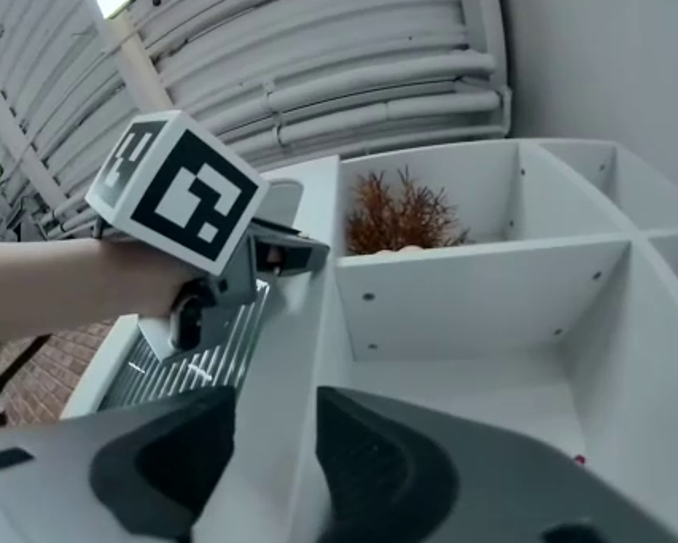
Checking: how far is the spot at pixel x=202, y=312 from my camera right now?
[a] 6.0 in [b] 3.5 in [c] 2.0 in
=> a
Where along the depth axis is the spot at pixel x=147, y=327, counting from the camera?
[a] 3.3 in [b] 1.8 in [c] 6.1 in
=> c
Compare the spot at pixel x=342, y=120 with the spot at pixel x=428, y=370: which one is closer to the camera?
[a] the spot at pixel x=342, y=120 [b] the spot at pixel x=428, y=370
=> b
i need the depth for the spot at pixel x=268, y=333
[a] 8.1 in [b] 14.7 in
=> a
Depth of the spot at pixel x=443, y=376 from the viewer?
[a] 8.3 in [b] 15.3 in [c] 28.1 in
=> b
How far off is the spot at pixel x=167, y=327 from whoever took this picture?
[a] 12.5 in [b] 6.1 in [c] 8.7 in
=> b
